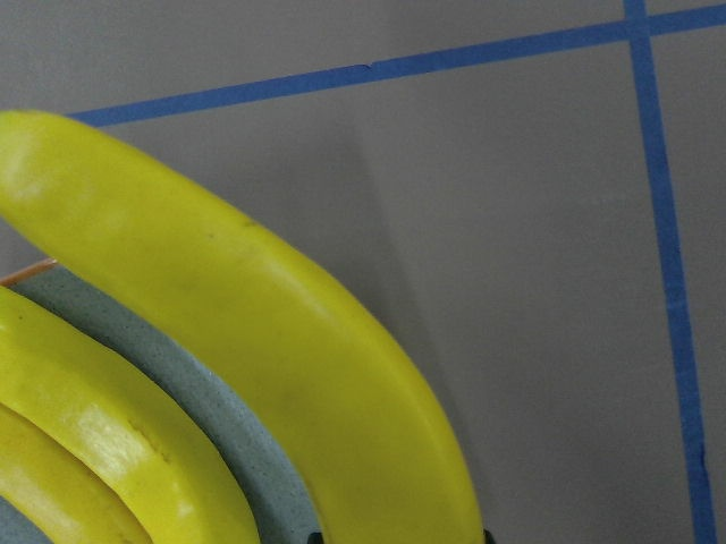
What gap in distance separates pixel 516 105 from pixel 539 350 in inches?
4.92

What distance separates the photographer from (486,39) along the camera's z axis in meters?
0.269

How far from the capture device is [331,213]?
0.279 meters

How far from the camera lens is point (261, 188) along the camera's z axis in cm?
28.3

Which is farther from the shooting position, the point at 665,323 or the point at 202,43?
the point at 202,43

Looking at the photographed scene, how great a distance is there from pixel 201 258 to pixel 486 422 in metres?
0.194

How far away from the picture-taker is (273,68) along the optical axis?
28.2 centimetres

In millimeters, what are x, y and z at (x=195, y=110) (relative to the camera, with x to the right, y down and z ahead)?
(-91, -89, 287)

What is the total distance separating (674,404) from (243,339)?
0.232m

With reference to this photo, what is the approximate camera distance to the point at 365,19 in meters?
0.276

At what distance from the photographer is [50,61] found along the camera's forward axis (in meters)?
0.297

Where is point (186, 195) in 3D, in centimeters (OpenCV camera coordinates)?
(-4.4, -2.0, 13.2)

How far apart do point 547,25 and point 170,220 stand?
225 mm

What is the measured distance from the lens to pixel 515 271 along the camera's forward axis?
269 mm

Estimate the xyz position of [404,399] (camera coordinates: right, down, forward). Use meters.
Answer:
(0.010, 0.029, 0.123)

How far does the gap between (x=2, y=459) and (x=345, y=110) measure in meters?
0.226

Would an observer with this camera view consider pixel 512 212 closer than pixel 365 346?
No

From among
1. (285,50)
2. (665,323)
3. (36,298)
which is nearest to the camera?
(36,298)

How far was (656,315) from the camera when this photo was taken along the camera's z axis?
0.261 m

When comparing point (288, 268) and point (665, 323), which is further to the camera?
point (665, 323)

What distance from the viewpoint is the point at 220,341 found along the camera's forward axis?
12.8cm

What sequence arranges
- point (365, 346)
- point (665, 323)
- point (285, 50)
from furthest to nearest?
point (285, 50) > point (665, 323) > point (365, 346)

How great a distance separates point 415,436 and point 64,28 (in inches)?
12.06
